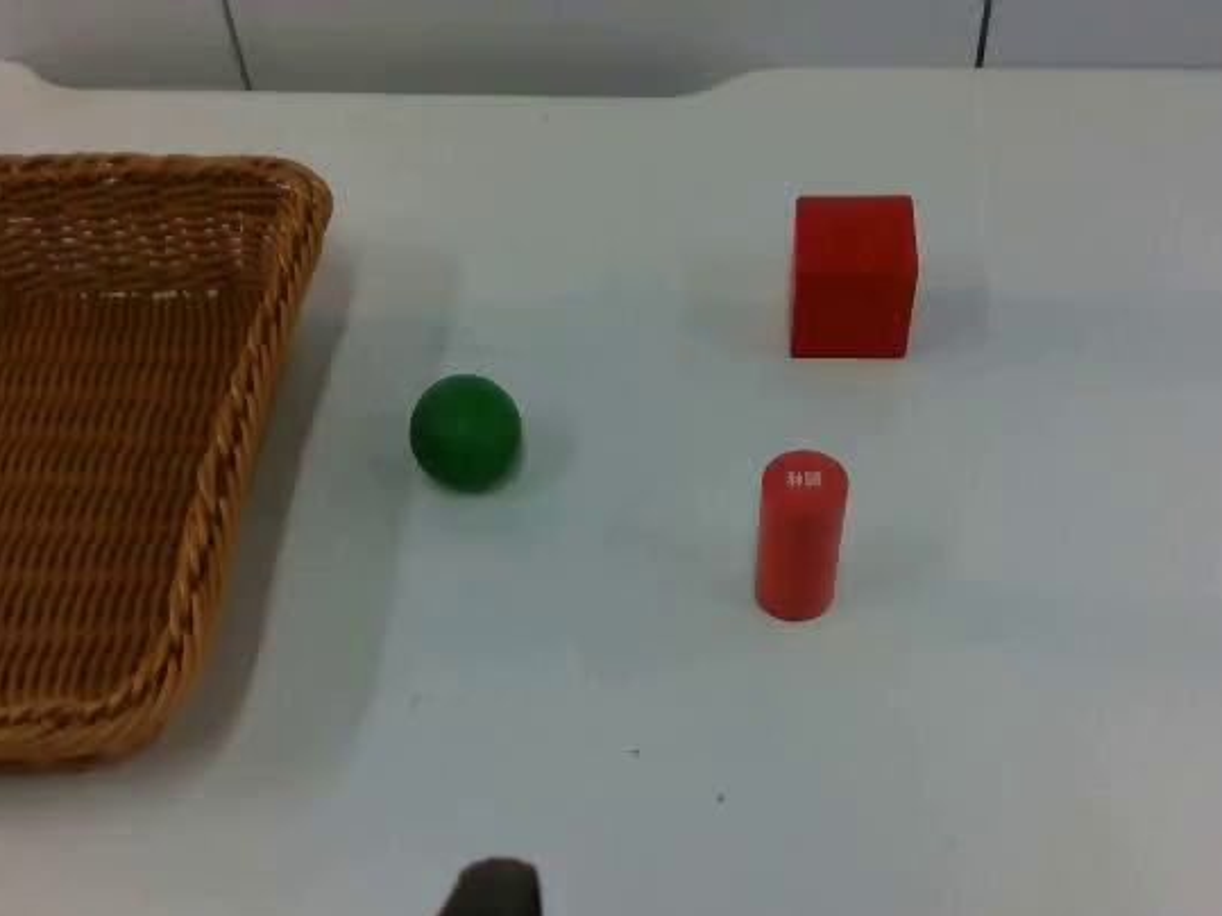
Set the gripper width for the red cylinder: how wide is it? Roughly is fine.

Maybe 3 centimetres.

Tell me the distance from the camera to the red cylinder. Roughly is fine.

The camera is 45 centimetres from the red cylinder.

